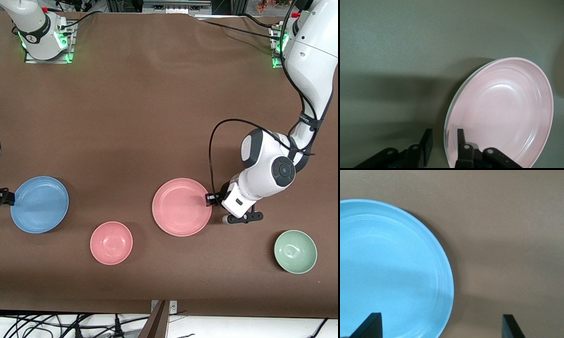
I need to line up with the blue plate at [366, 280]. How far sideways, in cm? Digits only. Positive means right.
-9.9

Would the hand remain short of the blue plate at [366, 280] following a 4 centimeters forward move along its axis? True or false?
true

